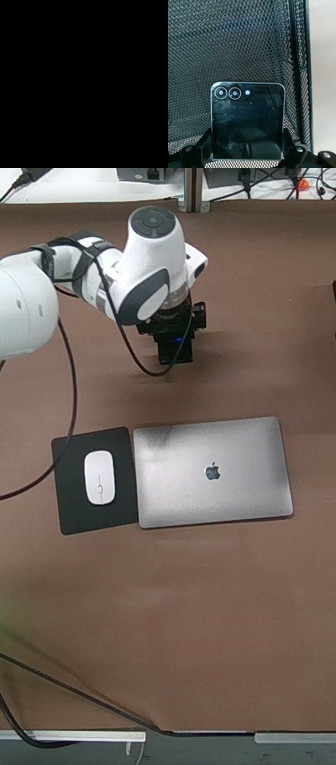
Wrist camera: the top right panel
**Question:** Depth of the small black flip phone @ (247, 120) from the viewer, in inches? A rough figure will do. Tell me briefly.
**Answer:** The camera sees the small black flip phone @ (247, 120) at a depth of 5 in.

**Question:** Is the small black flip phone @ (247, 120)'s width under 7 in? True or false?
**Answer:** true

